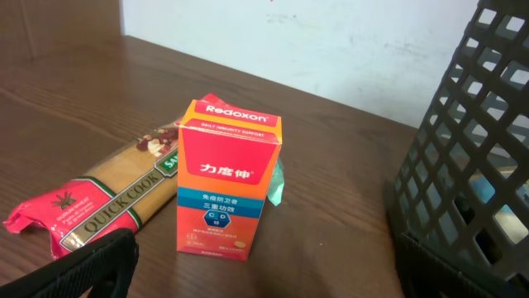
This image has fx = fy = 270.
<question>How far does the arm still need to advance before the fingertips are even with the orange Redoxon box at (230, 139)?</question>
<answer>0.091 metres</answer>
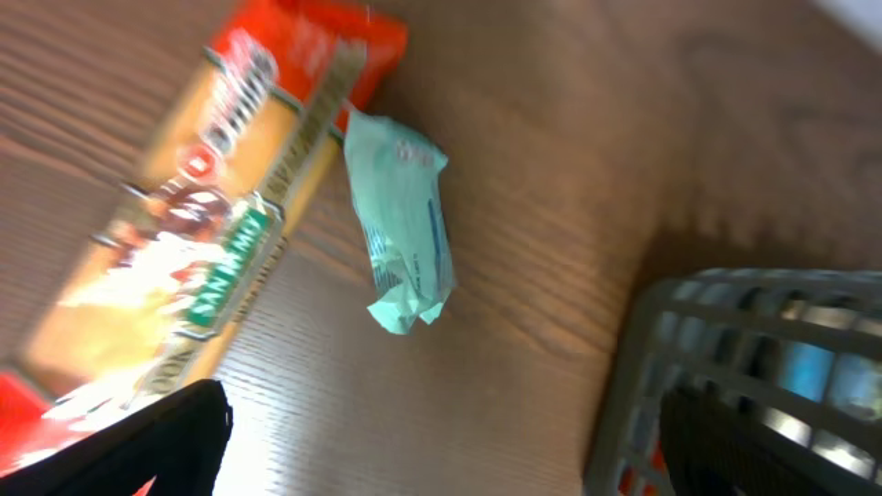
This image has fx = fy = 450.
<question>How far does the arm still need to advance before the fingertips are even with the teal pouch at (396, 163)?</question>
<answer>0.160 metres</answer>
